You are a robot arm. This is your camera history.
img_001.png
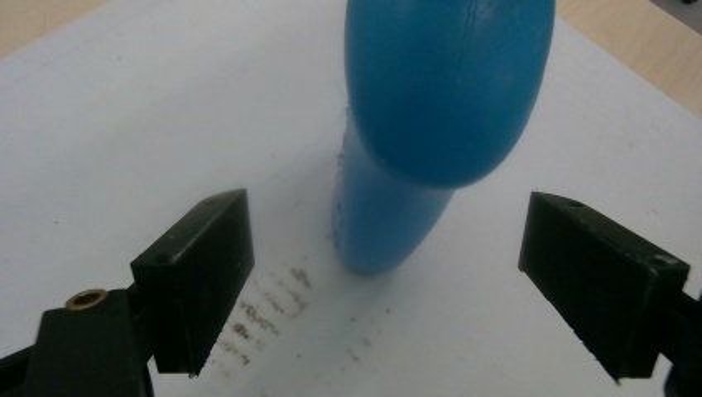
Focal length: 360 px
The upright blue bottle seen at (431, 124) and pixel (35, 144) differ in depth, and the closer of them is the upright blue bottle seen at (431, 124).
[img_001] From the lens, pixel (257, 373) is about 20 cm away.
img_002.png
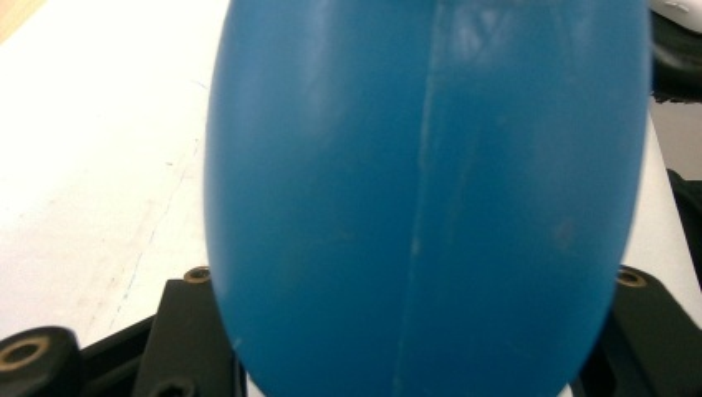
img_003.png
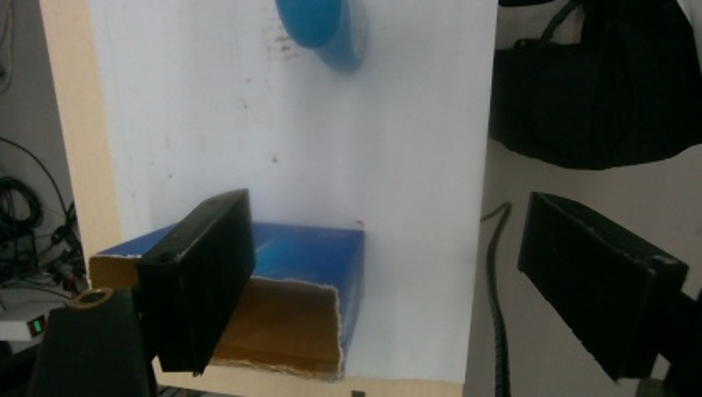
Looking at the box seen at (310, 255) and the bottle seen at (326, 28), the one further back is the box.
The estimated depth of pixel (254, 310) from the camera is 45 cm.
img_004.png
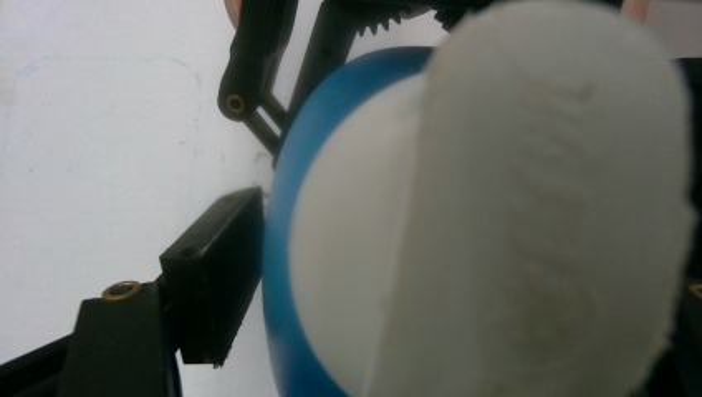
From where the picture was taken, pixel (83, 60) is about 32 cm away.
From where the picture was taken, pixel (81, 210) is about 31 cm away.
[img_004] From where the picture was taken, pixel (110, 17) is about 33 cm away.
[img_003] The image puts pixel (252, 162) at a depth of 47 cm.
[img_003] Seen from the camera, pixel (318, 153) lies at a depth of 45 cm.
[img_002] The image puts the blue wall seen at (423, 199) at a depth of 5 cm.
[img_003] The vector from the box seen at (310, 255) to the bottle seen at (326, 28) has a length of 22 cm.
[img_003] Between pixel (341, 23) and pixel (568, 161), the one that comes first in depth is pixel (341, 23).
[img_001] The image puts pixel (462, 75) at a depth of 8 cm.
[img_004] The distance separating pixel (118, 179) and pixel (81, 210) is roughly 4 cm.
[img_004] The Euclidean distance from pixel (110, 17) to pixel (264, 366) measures 34 cm.
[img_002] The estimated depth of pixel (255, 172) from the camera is 5 cm.
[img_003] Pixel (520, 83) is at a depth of 51 cm.
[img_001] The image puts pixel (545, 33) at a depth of 8 cm.
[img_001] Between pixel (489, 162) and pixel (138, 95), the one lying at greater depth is pixel (138, 95).
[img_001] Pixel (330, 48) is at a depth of 28 cm.
